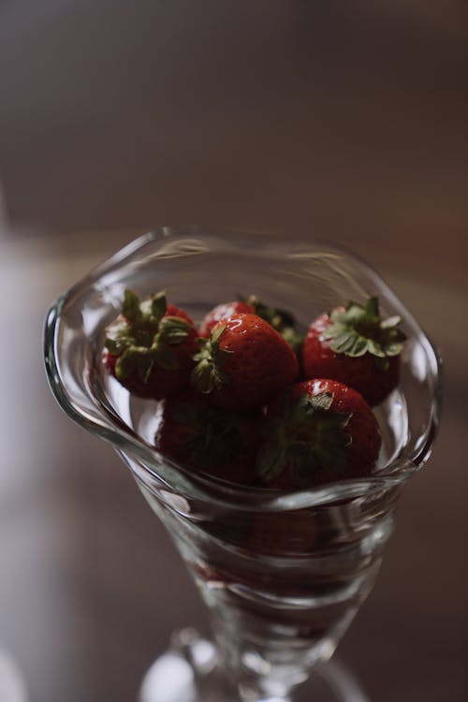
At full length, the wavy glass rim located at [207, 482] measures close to 4 inches.
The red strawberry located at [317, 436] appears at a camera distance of 14 inches.
